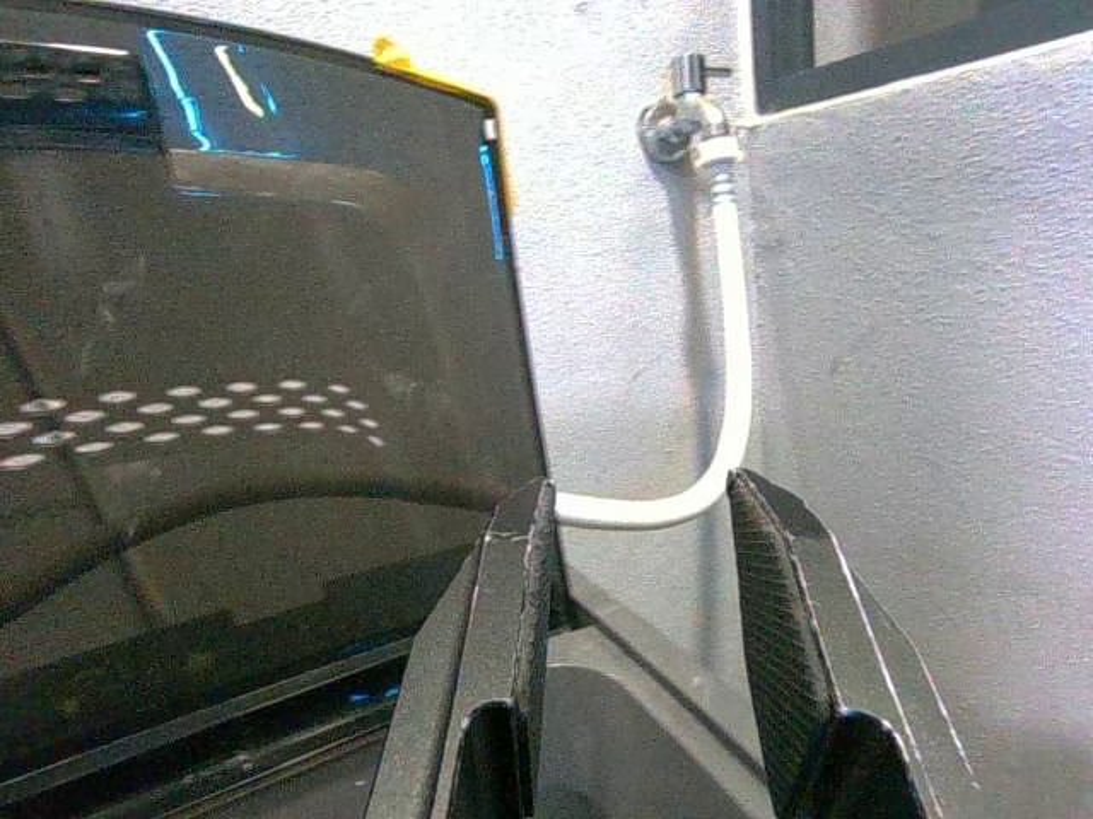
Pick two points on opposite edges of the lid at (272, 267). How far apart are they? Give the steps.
Actual size ≈ 27.7 cm
Edges: (272, 40), (272, 683)
Size in the image = 683 - 40 = 643 px
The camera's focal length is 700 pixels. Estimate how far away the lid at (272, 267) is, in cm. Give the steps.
Distance = focal length * actual size / size in the image = 700 * 27.7 / 643 = 30.2 cm
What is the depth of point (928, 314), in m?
0.527
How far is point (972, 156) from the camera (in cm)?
47.6
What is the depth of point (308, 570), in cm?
32.4
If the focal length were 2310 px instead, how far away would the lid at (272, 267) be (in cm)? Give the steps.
Distance = focal length * actual size / size in the image = 2310 * 27.7 / 643 = 99.5 cm
